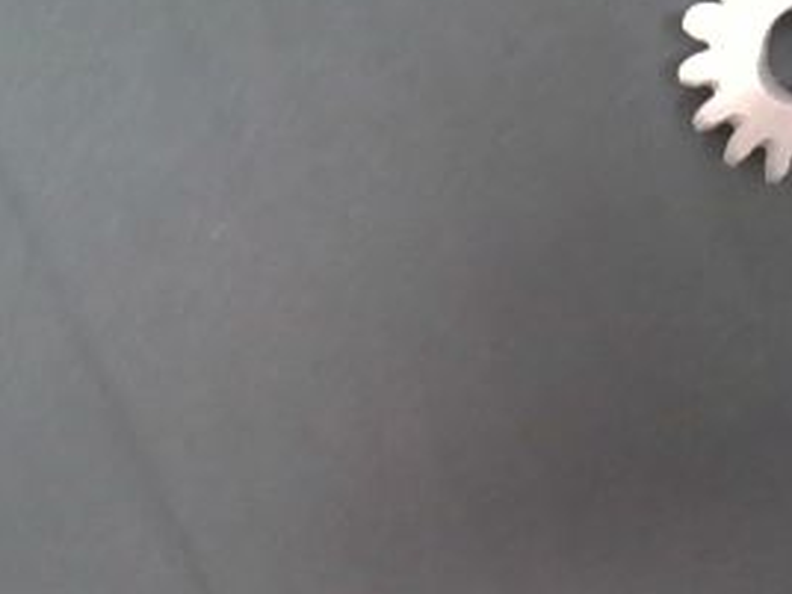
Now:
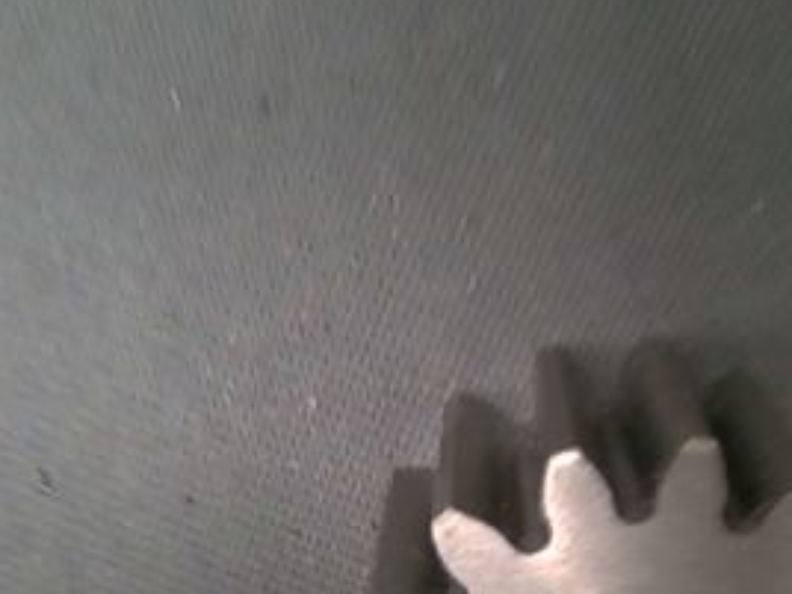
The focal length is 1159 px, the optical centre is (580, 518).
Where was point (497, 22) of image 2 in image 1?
out of view
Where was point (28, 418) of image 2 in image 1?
[503, 8]
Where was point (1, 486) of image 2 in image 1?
[493, 44]
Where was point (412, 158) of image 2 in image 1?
out of view
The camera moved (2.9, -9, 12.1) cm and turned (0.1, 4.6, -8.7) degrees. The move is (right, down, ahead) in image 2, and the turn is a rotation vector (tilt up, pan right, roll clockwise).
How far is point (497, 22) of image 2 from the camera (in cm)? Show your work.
Match in image 1: out of view, so can't triangulate
Depth: about 8.8 cm
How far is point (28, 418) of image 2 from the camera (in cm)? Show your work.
Match in image 1: (503, 8)
Lens distortion: small
Corrected for the turn = (503, 8) rotated by (-0.1, -4.6, 8.7) degrees = (488, -5)
Shift in x = 488 - 28 = 460 px
Pixels from centre = 488 - 580 = -92 px
Depth = (focal length * move right - pixels from centre * move ahead) / shift = (1159 * 2.9 - (-92) * 12.1) / 460 = (3361.1 - (-1113.2)) / 460 = 4474.3 / 460 = 9.7 cm
